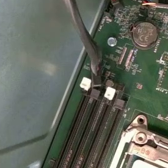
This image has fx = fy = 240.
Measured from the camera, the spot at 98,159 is 8in away.
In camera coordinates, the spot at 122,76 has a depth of 8in.
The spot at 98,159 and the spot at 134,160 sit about 1in from each other.
